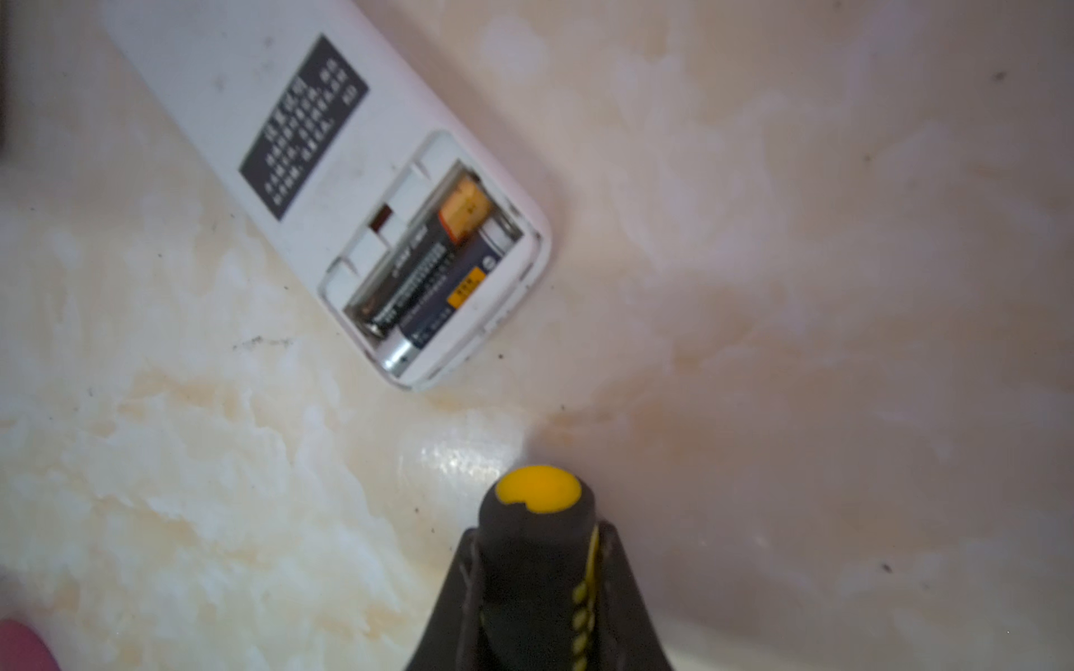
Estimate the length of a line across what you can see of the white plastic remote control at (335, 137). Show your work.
True size ≈ 5.3 cm
Edge pixels: (247, 212), (414, 72)
Size in the image = √((414 − 247)² + (212 − 72)²) = 218 px
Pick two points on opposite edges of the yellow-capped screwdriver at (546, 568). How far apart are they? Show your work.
True size ≈ 2.2 cm
Edge pixels: (484, 568), (594, 568)
Size in the image = 594 − 484 = 110 px
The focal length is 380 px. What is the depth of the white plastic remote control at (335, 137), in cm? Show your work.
Depth = focal length × true size / size in the image = 380 × 5.3 / 218 = 9.2 cm
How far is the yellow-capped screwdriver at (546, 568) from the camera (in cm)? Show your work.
Depth = focal length × true size / size in the image = 380 × 2.2 / 110 = 7.6 cm
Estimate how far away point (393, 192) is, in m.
0.086
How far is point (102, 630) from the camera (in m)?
0.155
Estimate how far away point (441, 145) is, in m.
0.083
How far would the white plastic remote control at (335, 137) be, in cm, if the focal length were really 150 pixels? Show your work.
Depth = focal length × true size / size in the image = 150 × 5.3 / 218 = 3.6 cm
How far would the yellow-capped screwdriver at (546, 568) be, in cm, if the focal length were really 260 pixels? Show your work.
Depth = focal length × true size / size in the image = 260 × 2.2 / 110 = 5.2 cm
